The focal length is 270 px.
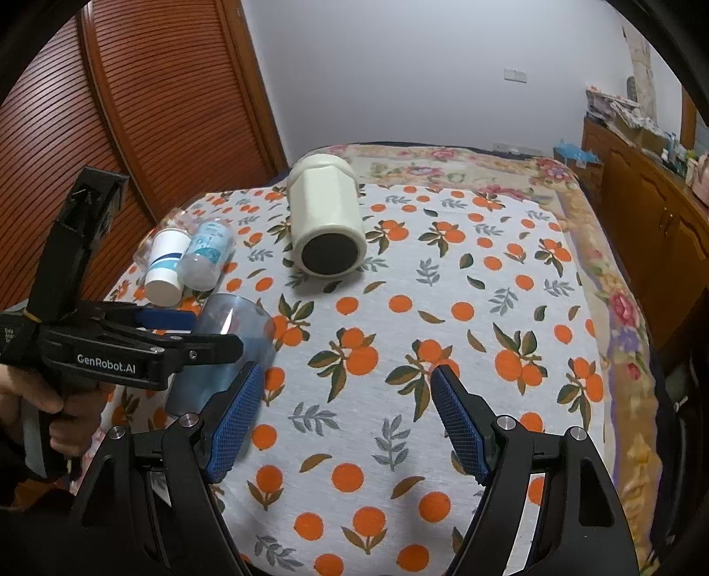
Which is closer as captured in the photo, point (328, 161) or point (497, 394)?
point (497, 394)

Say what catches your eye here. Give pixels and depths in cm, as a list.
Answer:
- counter [443,310]: 22.8 cm

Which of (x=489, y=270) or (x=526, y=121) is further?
(x=526, y=121)

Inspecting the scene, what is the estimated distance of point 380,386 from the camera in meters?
0.19

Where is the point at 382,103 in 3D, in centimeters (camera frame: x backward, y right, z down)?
(-169.9, 26.7, -145.4)

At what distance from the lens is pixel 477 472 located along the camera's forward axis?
0.198 feet

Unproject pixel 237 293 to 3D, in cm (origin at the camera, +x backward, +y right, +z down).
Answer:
(-28.8, -12.3, 0.0)

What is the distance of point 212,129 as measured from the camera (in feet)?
2.98

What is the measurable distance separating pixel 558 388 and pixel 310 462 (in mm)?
194

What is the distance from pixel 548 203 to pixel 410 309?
0.92 metres

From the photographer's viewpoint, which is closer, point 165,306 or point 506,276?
point 506,276

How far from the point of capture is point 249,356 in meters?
0.19

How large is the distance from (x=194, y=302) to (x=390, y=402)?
0.816ft

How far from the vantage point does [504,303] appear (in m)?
0.22

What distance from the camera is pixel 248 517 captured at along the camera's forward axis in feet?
0.44

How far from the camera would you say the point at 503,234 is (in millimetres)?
281

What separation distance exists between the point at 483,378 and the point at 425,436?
0.06 metres

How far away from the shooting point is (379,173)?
3.468 ft
